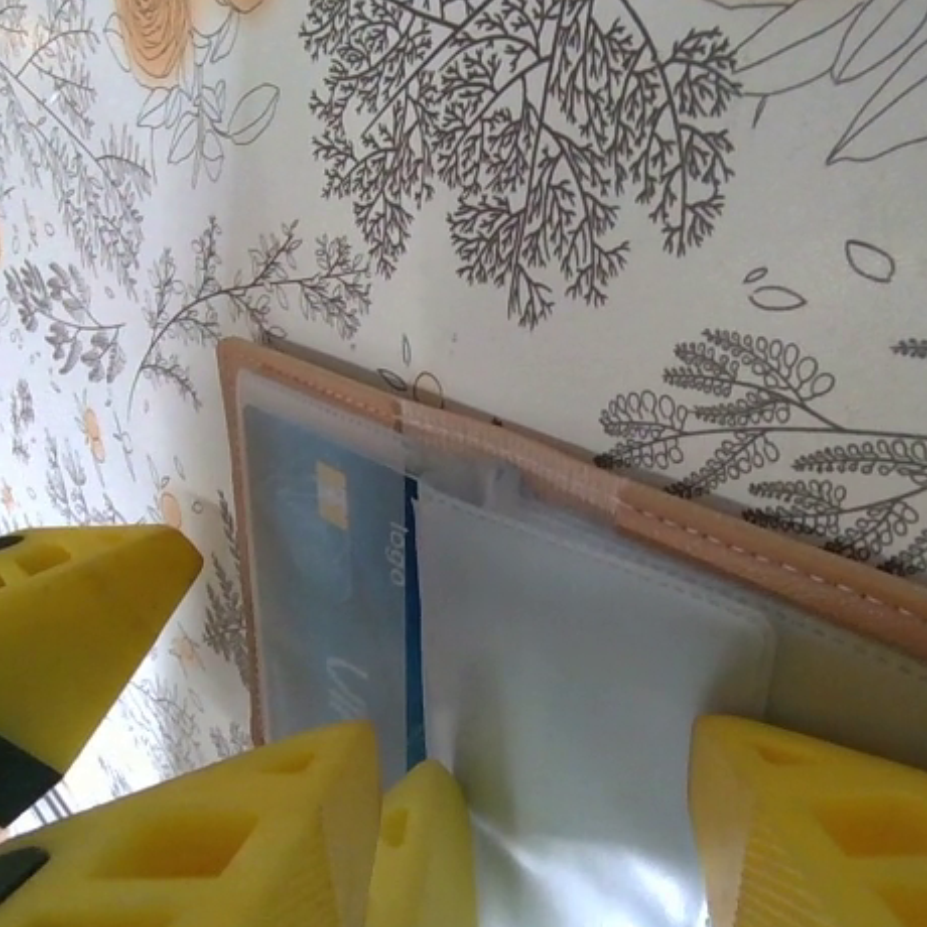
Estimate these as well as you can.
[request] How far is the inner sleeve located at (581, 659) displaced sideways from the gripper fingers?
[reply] Right 7 mm.
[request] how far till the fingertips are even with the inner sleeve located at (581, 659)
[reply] About 18 mm.
